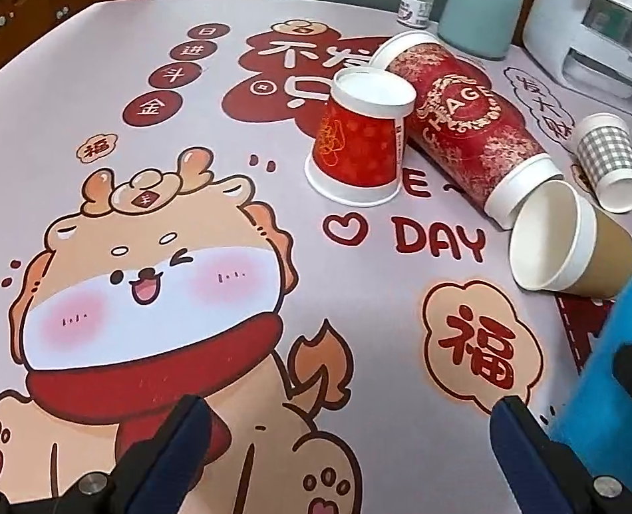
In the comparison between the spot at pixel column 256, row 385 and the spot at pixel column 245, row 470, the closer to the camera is the spot at pixel column 245, row 470.
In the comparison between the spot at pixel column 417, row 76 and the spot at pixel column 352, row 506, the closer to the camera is the spot at pixel column 352, row 506.
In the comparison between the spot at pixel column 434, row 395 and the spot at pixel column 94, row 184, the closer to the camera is the spot at pixel column 434, row 395.
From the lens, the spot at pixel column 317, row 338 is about 215 mm away.
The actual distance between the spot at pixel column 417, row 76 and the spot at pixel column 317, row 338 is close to 212 mm.
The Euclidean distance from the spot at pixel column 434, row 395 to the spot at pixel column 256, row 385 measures 93 mm.
